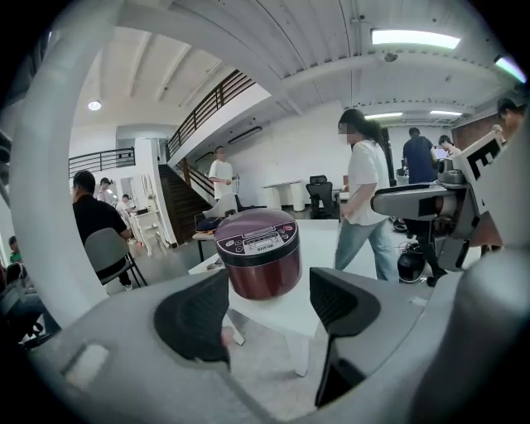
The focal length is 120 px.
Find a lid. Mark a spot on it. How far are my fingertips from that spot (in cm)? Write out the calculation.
Where the fingertips would meet: at (275, 265), depth ≈ 11.0 cm
Lid: at (254, 219), depth ≈ 35.7 cm
Ahead = object depth - fingertip depth = 35.7 - 11.0 = 24.7 cm
Right of the fingertips ≈ -4.3 cm
Down from the fingertips ≈ -2.1 cm
Straight-line distance = √(ahead² + right² + down²) = √(24.7² + (-4.3)² + (-2.1)²) = 25.2 cm
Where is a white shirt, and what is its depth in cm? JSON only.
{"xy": [367, 168], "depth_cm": 59.6}
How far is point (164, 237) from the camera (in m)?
2.069
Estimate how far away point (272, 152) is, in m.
3.330
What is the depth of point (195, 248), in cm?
192.6
